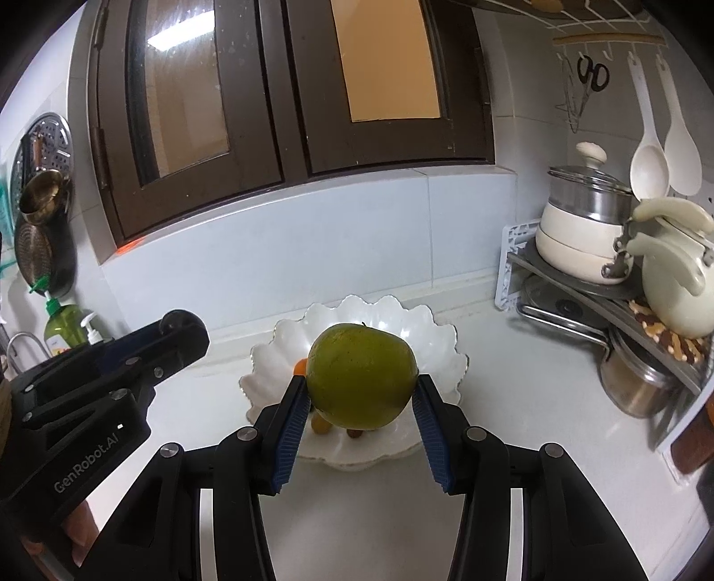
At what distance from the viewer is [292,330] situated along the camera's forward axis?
1.381 feet

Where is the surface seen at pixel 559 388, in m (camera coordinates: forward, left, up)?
(0.310, -0.287, -0.117)

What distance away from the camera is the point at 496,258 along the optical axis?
490mm

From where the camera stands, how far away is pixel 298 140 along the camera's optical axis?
0.376 m

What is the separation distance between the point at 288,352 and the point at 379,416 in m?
0.330

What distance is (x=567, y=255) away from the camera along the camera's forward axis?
11.54 inches

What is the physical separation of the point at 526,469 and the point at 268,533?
288 millimetres

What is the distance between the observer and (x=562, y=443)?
24.1cm

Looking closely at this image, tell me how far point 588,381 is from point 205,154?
2.360 ft

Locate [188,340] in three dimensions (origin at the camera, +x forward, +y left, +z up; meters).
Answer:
(0.119, 0.087, -0.017)

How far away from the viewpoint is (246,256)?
1.288 ft

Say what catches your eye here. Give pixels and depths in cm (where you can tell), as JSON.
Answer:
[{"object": "counter", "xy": [512, 402], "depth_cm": 31.3}, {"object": "steel pot", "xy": [637, 379]}, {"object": "large green apple", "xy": [362, 376], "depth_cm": 10.0}, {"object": "orange fruit", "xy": [300, 367]}, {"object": "bowl", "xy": [429, 330], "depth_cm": 38.5}]

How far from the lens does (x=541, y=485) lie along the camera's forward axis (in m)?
0.052

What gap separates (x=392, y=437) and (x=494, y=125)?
0.561 m

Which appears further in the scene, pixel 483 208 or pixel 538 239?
pixel 483 208

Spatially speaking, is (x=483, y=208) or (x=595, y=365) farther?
(x=483, y=208)

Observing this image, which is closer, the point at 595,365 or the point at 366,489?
the point at 366,489

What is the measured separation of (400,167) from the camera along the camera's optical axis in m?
0.432
